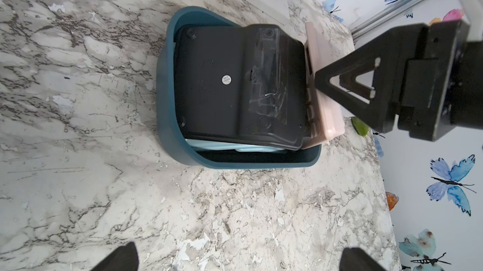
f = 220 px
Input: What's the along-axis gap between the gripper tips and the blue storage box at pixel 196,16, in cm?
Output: 20.1 centimetres
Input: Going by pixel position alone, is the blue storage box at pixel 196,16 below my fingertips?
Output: no
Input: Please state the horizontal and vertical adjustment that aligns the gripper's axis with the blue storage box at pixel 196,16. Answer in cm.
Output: 4.4 centimetres left, 8.6 centimetres up
